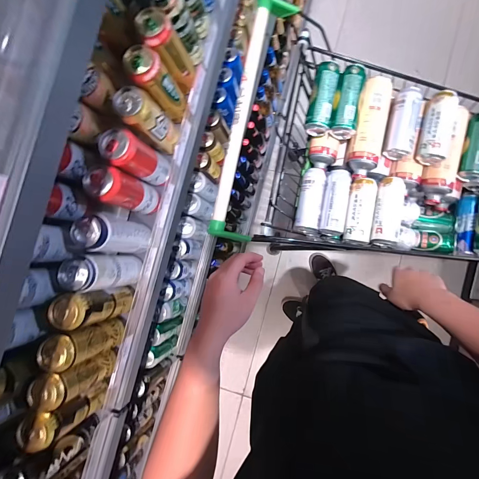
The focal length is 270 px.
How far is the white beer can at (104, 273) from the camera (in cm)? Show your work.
Edge pixels: (56, 273), (140, 273)
Physical span ≈ 16.8 cm
Apparent span = 140 - 56 = 84 px
Depth = focal length × physical span / apparent span = 270 × 16.8 / 84 = 54.0 cm
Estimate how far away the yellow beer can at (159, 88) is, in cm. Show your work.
Edge pixels: (128, 48), (184, 113)
Physical span ≈ 17.3 cm
Apparent span = √((184 - 128)² + (113 - 48)²) = 86 px
Depth = focal length × physical span / apparent span = 270 × 17.3 / 86 = 54.3 cm
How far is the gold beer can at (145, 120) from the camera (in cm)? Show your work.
Edge pixels: (117, 90), (174, 148)
Physical span ≈ 16.4 cm
Apparent span = √((174 - 117)² + (148 - 90)²) = 81 px
Depth = focal length × physical span / apparent span = 270 × 16.4 / 81 = 54.7 cm
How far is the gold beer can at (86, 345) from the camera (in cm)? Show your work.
Edge pixels: (35, 358), (124, 334)
Physical span ≈ 17.8 cm
Apparent span = √((124 - 35)² + (358 - 334)²) = 92 px
Depth = focal length × physical span / apparent span = 270 × 17.8 / 92 = 52.2 cm
